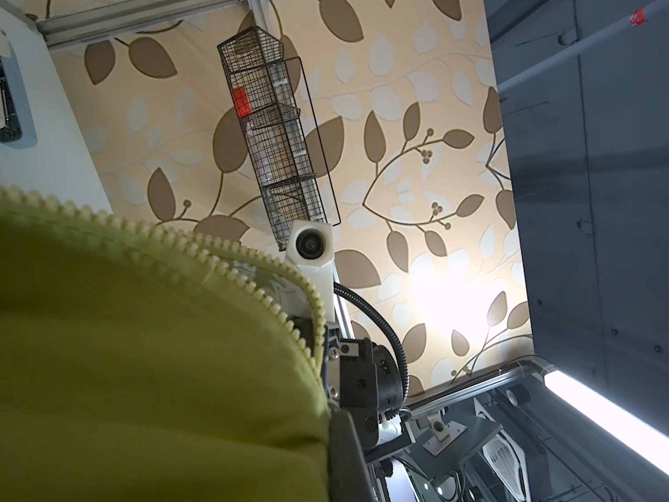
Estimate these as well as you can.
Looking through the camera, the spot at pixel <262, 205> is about seventy-three centimetres away.
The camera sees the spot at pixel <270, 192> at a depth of sixty centimetres.
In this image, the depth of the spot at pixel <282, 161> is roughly sixty-seven centimetres.
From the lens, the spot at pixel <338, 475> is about six centimetres away.
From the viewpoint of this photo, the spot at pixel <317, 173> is seventy-three centimetres away.
